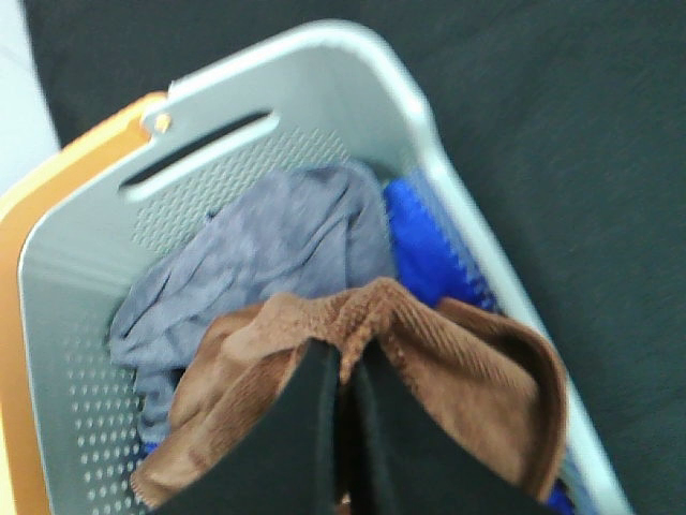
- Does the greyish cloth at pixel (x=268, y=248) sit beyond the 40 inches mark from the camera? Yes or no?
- No
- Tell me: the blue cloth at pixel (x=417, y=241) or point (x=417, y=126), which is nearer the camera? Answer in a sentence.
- In the comparison between the blue cloth at pixel (x=417, y=241) and point (x=417, y=126), the closer to the camera is point (x=417, y=126).
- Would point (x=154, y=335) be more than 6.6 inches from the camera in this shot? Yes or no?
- Yes
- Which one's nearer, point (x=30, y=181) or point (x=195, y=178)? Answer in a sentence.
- Between point (x=30, y=181) and point (x=195, y=178), the lens is nearest to point (x=30, y=181).
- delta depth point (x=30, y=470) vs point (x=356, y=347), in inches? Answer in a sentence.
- Along the optical axis, point (x=30, y=470) is offset behind point (x=356, y=347) by 6.8 inches.
